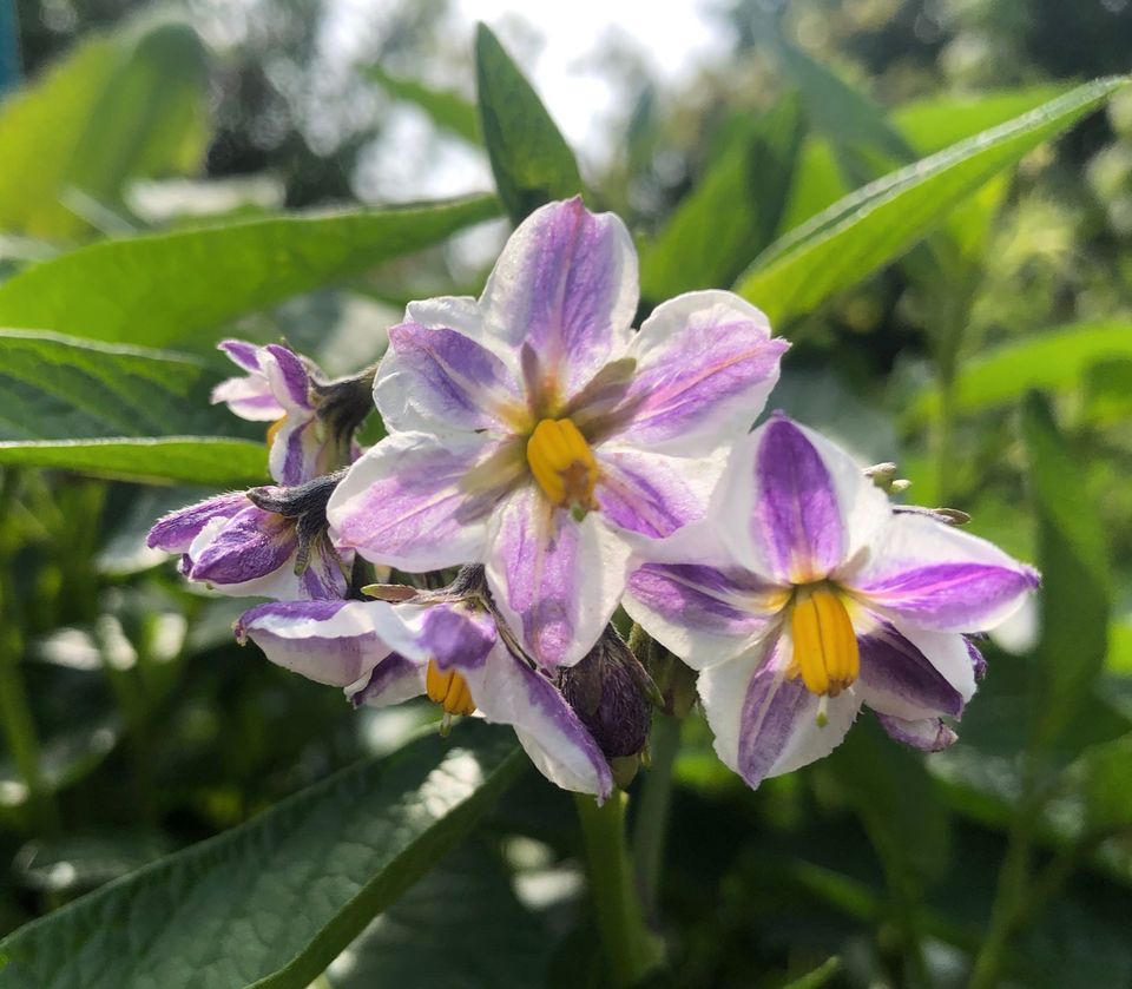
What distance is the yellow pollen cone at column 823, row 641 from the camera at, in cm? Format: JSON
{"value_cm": 13.2}
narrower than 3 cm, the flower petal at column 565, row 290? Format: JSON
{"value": true}
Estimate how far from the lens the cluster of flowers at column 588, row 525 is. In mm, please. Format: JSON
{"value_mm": 137}
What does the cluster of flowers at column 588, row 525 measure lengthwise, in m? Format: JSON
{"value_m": 0.068}
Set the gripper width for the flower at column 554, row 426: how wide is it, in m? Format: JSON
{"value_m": 0.034}
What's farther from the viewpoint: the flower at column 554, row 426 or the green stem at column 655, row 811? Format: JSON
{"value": "green stem"}
